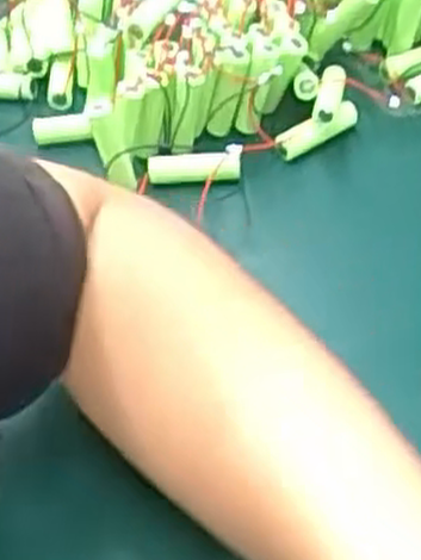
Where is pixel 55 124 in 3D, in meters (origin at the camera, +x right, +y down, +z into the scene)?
(-0.086, -0.085, 0.531)

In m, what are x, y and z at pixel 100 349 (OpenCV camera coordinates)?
(-0.038, 0.024, 0.315)

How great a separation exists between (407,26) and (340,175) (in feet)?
0.420

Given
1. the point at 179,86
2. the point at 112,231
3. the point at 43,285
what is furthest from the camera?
the point at 179,86

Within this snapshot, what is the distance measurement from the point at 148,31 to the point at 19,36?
156 mm

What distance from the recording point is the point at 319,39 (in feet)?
1.832

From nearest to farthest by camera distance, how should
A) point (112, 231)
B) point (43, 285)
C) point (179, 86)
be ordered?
point (43, 285) → point (112, 231) → point (179, 86)

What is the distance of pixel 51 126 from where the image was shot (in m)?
0.529

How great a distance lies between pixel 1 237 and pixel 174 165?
0.226 m

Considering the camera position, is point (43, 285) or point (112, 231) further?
point (112, 231)

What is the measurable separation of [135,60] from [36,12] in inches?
5.67

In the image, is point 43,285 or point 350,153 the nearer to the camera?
point 43,285

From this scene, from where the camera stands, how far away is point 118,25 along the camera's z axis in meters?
0.537

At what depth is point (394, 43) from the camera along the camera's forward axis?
1.877 feet

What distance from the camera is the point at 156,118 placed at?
0.512 meters

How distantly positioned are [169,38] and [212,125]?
0.166 ft

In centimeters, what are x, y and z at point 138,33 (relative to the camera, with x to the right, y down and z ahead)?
(-3.7, -13.0, 50.8)

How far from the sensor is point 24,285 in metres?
0.291

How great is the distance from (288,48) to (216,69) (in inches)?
1.69

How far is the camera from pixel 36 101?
57.5cm

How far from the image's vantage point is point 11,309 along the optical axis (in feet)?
0.936

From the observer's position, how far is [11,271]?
28.6 centimetres
